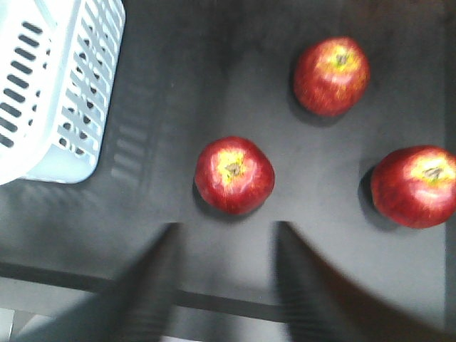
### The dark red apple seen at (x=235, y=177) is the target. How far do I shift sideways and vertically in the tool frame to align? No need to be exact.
1 cm right; 5 cm down

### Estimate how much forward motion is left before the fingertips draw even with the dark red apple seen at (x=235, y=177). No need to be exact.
about 18 cm

